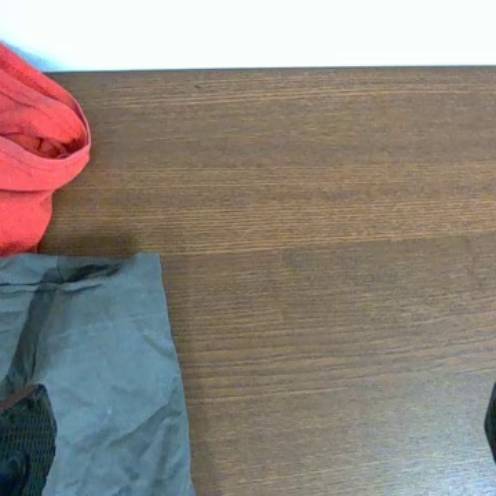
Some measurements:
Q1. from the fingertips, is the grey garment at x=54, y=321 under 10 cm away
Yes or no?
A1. no

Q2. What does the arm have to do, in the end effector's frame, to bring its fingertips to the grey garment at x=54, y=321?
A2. left: 12.9 cm, down: 8.2 cm, forward: 14.6 cm

